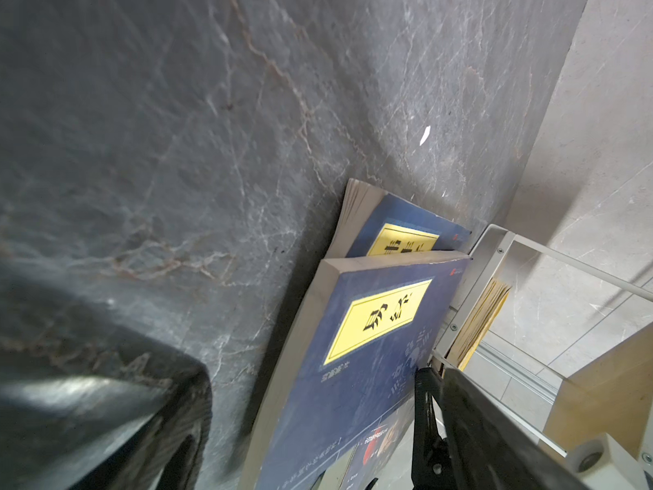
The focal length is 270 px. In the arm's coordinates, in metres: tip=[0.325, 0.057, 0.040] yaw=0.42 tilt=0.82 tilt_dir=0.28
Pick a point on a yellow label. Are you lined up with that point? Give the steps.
Yellow label: at (377, 313)
Where the gripper would land if lowered straight down: (301, 364)
Gap right in the image ~ 0.045 m
Gap up in the image ~ -0.007 m (measured in the arm's xy plane; from this camera angle, the point appears above the landing spot)
Image right, in the arm's axes = (cos(yaw), sin(yaw)) = (cos(0.42), sin(0.42)) = (0.913, 0.408)
Image up, in the arm's axes = (-sin(yaw), cos(yaw)) = (-0.408, 0.913)
Move = gap right * image right + gap up * image up = 0.045 * (0.913, 0.408) + (-0.007) * (-0.408, 0.913) = (0.044, 0.012) m
Goal = tip + move = (0.325, 0.057) + (0.044, 0.012) = (0.369, 0.069) m
Distance to move = sqrt(0.044**2 + 0.012**2) = 0.046 m
Lined up (within 0.02 m)? 0.046 >= 0.02, so no
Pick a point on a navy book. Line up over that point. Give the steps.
Navy book: at (360, 339)
Where the gripper would land if lowered straight down: (301, 364)
Gap right in the image ~ 0.034 m
Gap up in the image ~ -0.016 m (measured in the arm's xy plane; from this camera angle, the point appears above the landing spot)
Image right, in the arm's axes = (cos(yaw), sin(yaw)) = (cos(0.42), sin(0.42)) = (0.913, 0.408)
Image up, in the arm's axes = (-sin(yaw), cos(yaw)) = (-0.408, 0.913)
Move = gap right * image right + gap up * image up = 0.034 * (0.913, 0.408) + (-0.016) * (-0.408, 0.913) = (0.038, -0.001) m
Goal = tip + move = (0.325, 0.057) + (0.038, -0.001) = (0.363, 0.056) m
Distance to move = sqrt(0.038**2 + (-0.001)**2) = 0.038 m
Lined up before the move (within 0.02 m)? 0.038 >= 0.02, so no
